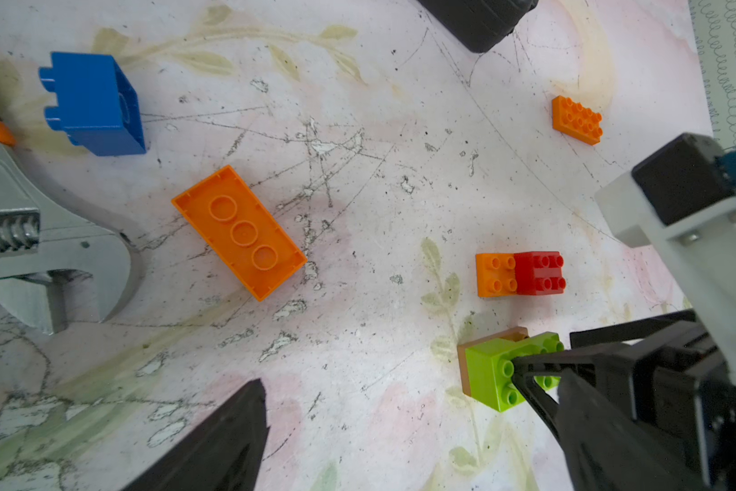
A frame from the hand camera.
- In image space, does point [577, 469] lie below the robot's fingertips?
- Yes.
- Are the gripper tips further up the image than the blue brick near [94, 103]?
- No.
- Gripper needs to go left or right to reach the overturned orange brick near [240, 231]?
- Left.
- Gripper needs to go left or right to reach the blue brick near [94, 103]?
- Left.
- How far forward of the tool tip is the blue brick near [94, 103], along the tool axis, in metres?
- 0.07 m.
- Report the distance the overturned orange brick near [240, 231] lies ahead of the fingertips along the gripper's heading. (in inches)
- 3 in.
